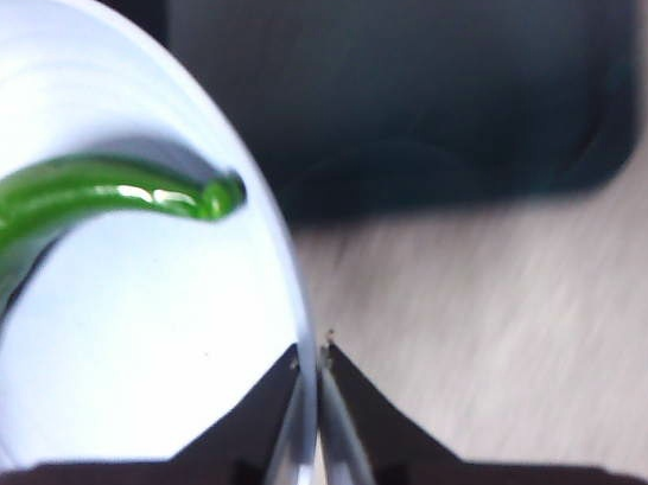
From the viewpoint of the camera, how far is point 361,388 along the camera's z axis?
10.4 centimetres

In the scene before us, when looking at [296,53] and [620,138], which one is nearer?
[620,138]

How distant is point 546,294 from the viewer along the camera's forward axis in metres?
0.20

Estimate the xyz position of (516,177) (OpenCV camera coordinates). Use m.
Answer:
(0.071, -0.024, 0.200)

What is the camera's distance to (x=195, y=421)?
161 mm

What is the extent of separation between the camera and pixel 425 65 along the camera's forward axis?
21.7cm

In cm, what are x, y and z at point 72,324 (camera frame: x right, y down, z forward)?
(-8.4, 2.7, 17.7)

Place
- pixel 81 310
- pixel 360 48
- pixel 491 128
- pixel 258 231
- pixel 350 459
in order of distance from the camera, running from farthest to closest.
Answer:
pixel 360 48
pixel 491 128
pixel 81 310
pixel 258 231
pixel 350 459

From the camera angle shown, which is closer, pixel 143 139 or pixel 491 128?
pixel 143 139

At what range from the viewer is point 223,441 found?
8.3cm

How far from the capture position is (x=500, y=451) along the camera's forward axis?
0.21 metres

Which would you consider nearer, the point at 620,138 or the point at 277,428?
the point at 277,428

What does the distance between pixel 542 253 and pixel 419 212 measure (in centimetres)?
4.9

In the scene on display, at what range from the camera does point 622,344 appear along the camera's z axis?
18.8cm

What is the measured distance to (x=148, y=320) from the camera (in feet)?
0.54

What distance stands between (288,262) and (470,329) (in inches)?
4.65

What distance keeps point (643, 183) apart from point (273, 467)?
16.5cm

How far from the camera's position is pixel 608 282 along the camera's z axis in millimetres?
190

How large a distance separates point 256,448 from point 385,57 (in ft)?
0.60

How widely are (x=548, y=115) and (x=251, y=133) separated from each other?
5.19 inches

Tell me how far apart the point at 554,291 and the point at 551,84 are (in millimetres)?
74

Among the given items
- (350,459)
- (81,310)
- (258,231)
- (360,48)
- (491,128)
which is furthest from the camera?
(360,48)

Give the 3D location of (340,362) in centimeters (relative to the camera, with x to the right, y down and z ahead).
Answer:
(0.3, 2.6, 11.6)
